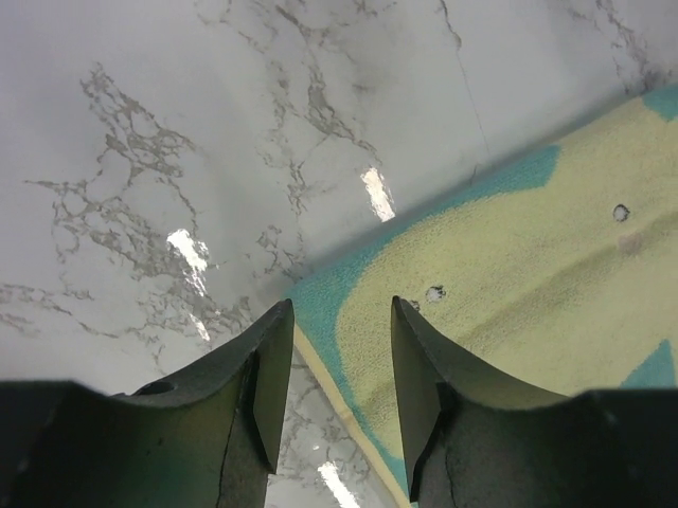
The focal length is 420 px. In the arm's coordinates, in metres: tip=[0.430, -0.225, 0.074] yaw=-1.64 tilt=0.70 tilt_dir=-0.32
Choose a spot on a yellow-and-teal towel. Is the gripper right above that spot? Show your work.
Yellow-and-teal towel: pixel (545, 267)
Going straight down, the gripper lands at: (319, 274)
Gap right in the image ≈ 0.125 m
Gap up in the image ≈ -0.003 m
Image right, in the arm's axes = (cos(yaw), sin(yaw)) = (cos(-1.64), sin(-1.64)) = (-0.069, -0.998)
Image up, in the arm's axes = (-sin(yaw), cos(yaw)) = (0.998, -0.069)
Move = gap right * image right + gap up * image up = 0.125 * (-0.069, -0.998) + (-0.003) * (0.998, -0.069) = (-0.012, -0.125) m
Target = tip + move = (0.430, -0.225) + (-0.012, -0.125) = (0.418, -0.350) m
Length of the move = sqrt((-0.012)^2 + (-0.125)^2) = 0.126 m
Lined up (within 0.02 m)? 0.126 >= 0.02, so no
